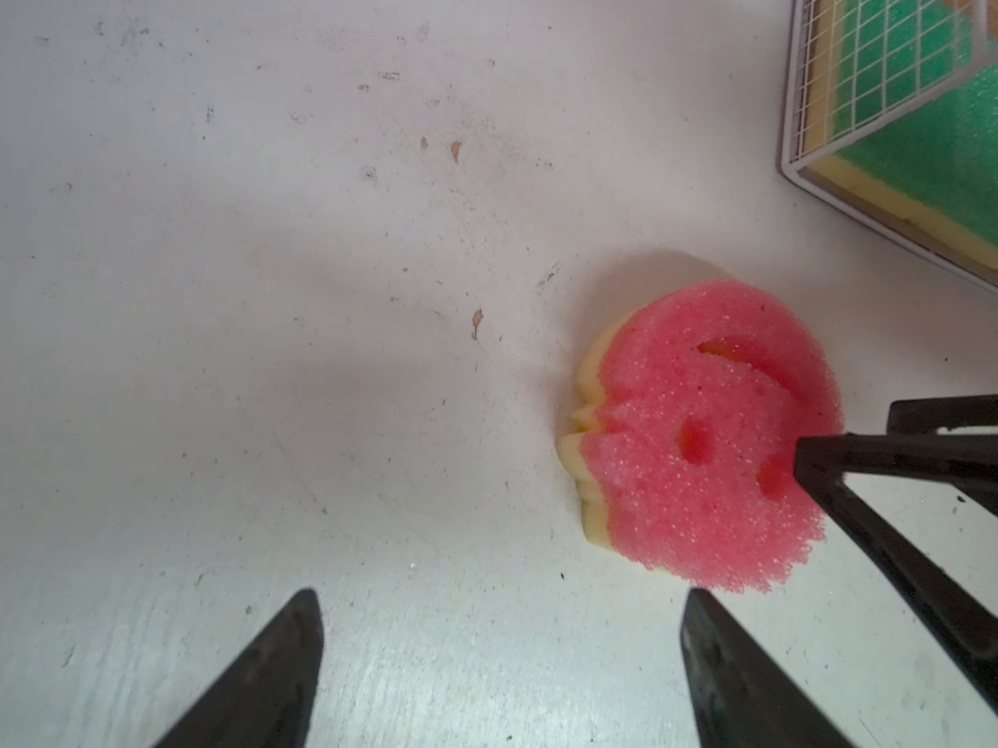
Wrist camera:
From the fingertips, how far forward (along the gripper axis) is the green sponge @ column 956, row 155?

196 mm

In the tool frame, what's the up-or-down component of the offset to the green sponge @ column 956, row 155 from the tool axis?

up 50 mm

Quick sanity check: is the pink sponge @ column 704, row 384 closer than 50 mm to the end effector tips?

no

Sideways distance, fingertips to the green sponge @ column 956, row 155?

right 225 mm

